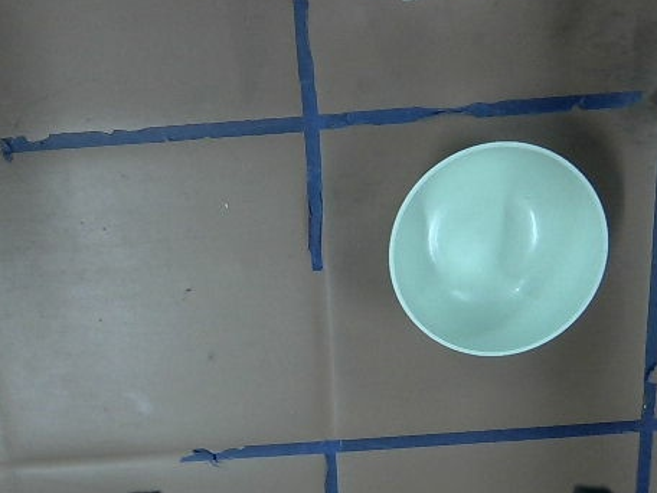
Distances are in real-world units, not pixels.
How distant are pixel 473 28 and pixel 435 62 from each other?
32 mm

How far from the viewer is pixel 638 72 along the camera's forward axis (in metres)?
0.444

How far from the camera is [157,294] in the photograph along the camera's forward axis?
47.0 centimetres

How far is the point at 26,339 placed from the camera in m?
0.474

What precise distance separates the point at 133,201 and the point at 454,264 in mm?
226

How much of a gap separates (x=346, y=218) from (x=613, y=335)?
0.213m

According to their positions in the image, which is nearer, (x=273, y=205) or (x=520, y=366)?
(x=273, y=205)

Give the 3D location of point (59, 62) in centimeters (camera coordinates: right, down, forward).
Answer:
(-17.5, -11.9, 43.2)

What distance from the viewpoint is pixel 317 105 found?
44.4 centimetres

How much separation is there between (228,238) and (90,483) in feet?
0.727

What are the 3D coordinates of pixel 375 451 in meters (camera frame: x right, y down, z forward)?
(0.035, 0.156, 0.502)

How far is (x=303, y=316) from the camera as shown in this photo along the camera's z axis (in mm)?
476

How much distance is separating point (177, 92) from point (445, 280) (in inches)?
8.69

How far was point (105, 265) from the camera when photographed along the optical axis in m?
0.464

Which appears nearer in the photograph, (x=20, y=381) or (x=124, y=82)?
(x=124, y=82)

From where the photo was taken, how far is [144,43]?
1.416 ft

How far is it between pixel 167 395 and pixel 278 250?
138 millimetres

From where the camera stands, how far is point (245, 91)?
17.32 inches

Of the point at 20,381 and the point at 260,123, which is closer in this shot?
the point at 260,123

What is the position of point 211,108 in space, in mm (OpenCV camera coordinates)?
(-78, -91, 442)

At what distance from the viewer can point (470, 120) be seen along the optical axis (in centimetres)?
44.9
